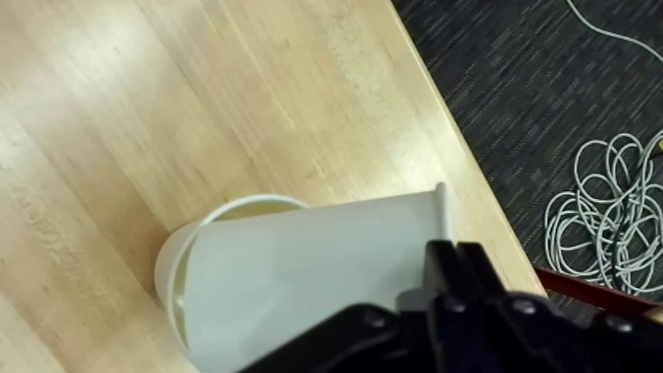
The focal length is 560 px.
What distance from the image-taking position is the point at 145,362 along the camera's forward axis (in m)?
0.29

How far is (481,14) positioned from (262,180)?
139.7 cm

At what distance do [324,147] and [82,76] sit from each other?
12.8 centimetres

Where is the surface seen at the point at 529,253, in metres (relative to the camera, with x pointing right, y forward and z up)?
(0.580, 1.617, -0.197)

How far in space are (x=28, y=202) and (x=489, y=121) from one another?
56.23 inches

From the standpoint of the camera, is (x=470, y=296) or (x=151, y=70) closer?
(x=470, y=296)

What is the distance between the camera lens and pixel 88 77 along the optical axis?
0.941 feet

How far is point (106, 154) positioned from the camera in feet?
0.95

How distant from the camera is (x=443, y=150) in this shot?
35.0cm

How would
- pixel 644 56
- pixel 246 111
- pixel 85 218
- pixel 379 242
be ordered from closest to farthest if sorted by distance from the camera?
pixel 379 242 → pixel 85 218 → pixel 246 111 → pixel 644 56

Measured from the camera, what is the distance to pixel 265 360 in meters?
0.10

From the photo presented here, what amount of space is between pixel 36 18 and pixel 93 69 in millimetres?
33

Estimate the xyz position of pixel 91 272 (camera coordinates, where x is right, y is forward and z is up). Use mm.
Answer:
(-120, 287, -43)

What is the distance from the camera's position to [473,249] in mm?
160

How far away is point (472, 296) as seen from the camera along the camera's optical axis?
0.434ft

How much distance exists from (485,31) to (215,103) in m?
1.39

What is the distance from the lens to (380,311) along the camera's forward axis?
0.392ft

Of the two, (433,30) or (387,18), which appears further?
(433,30)

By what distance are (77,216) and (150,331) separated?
6.9cm

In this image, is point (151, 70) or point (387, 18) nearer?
point (151, 70)

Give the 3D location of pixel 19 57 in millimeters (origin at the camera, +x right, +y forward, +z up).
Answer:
(-147, 278, 61)

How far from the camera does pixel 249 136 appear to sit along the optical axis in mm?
311

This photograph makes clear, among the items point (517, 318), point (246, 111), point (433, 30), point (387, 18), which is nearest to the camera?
point (517, 318)
